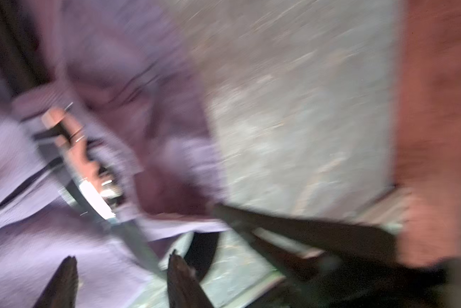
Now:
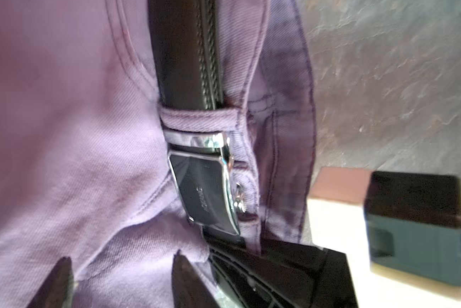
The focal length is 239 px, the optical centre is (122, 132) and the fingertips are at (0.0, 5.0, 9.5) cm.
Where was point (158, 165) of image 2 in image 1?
[19, 159]
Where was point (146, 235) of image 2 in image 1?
[26, 231]
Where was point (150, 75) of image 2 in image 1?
out of view
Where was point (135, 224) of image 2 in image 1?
[15, 221]
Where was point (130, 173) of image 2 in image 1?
out of view
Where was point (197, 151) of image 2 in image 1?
[48, 135]
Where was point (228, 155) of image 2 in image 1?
[69, 133]
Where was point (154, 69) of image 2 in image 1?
out of view
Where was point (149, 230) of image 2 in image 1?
[31, 226]
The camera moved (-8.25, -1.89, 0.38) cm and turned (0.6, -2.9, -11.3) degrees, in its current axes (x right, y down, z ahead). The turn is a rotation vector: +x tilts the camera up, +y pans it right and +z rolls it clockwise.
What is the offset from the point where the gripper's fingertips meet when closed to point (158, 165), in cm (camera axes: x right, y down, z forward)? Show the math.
Match in image 1: (19, 159)
Lens distortion: small
Without the rotation = (19, 159) rotated by (-0.6, 2.9, 11.3) degrees = (29, 142)
Disparity in x = 29 - 158 = -129 px
Pixels from centre = 29 - 122 = -93 px
Depth = (focal length * move right - pixels from centre * move ahead) / disparity = (239 * (-8.25) - (-93) * 0.38) / (-129) = (-1971.75 - (-35.34)) / (-129) = -1936.41 / (-129) = 15.0 cm
Right of the camera ~ 2.3 cm
Down from the camera ~ 1.9 cm
From the fingertips = (right, down, depth) - fingertips = (2.3, 1.9, 15.0) - (0.0, 5.0, 9.5) = (2.3, -3.1, 5.5) cm
Between the fingers? no
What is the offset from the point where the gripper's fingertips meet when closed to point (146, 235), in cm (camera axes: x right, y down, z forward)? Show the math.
Match in image 1: (26, 231)
Lens distortion: small
Without the rotation = (26, 231) rotated by (-0.6, 2.9, 11.3) degrees = (22, 213)
Disparity in x = 22 - 146 = -124 px
Pixels from centre = 22 - 122 = -100 px
Depth = (focal length * move right - pixels from centre * move ahead) / disparity = (239 * (-8.25) - (-100) * 0.38) / (-124) = (-1971.75 - (-38)) / (-124) = -1933.75 / (-124) = 15.6 cm
Right of the camera ~ 1.5 cm
Down from the camera ~ 6.3 cm
From the fingertips = (right, down, depth) - fingertips = (1.5, 6.3, 15.6) - (0.0, 5.0, 9.5) = (1.5, 1.3, 6.1) cm
Between the fingers? no
